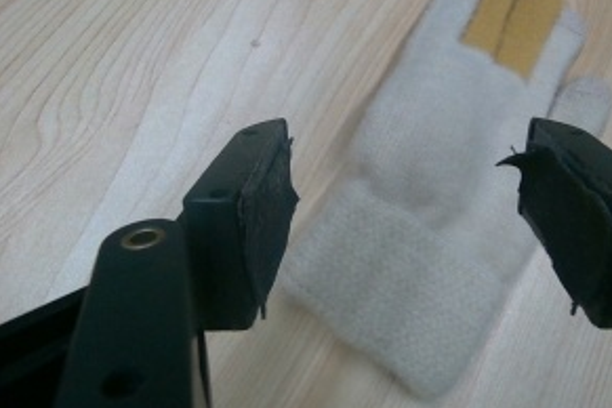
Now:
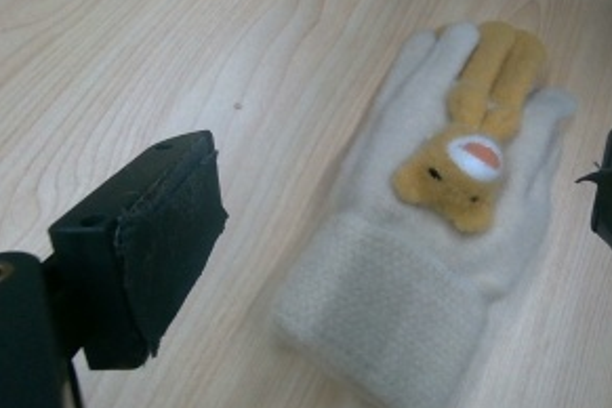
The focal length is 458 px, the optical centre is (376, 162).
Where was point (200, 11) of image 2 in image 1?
out of view
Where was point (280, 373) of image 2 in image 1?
[288, 331]
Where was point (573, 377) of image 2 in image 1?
[606, 358]
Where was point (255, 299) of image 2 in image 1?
hidden
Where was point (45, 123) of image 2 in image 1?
[48, 50]
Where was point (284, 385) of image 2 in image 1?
[292, 344]
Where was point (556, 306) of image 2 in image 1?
hidden
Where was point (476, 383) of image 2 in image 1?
[499, 357]
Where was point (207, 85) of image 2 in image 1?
[222, 18]
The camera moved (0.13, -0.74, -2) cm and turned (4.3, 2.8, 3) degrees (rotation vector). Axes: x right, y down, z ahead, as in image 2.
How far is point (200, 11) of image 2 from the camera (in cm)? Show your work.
Same point in image 1: out of view, so can't triangulate
Depth ≈ 25.1 cm
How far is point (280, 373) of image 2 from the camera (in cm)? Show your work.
Same point in image 1: (288, 331)
Lens distortion: small
Corrected for the turn = (288, 331) rotated by (-4.3, -2.8, -3) degrees = (272, 378)
Parallax in x = 272 − 280 = -8 px, too small to triangulate
Depth ≈ 18.3 cm
